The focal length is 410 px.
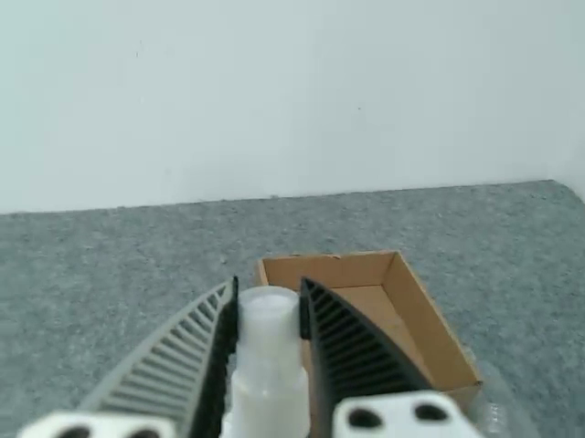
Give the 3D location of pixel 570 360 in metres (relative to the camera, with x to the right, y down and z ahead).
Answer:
(0.253, 0.125, 0.374)

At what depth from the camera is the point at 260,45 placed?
440 mm

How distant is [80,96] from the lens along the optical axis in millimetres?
417

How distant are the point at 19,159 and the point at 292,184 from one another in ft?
1.031

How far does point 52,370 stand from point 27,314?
0.064 metres

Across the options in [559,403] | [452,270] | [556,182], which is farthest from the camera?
[556,182]

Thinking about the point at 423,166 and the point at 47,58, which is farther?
the point at 423,166

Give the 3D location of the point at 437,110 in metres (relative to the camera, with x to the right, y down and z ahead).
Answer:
(0.196, -0.153, 0.559)

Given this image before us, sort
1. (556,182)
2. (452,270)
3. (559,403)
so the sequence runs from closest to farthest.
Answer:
(559,403) < (452,270) < (556,182)

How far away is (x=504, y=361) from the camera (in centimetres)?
36.7

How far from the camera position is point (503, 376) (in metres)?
0.355

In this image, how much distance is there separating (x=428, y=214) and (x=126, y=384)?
0.524 metres

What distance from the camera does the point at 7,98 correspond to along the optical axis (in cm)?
39.8

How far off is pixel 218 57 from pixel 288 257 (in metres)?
0.226

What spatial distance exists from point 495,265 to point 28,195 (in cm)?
53.8

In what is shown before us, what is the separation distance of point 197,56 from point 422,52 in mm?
266

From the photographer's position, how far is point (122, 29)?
0.392 meters

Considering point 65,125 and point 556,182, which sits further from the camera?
point 556,182

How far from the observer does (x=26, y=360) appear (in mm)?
314

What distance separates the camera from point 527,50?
1.746 ft

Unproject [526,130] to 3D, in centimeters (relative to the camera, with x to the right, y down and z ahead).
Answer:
(35.2, -14.0, 62.2)

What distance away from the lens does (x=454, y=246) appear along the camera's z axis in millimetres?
512
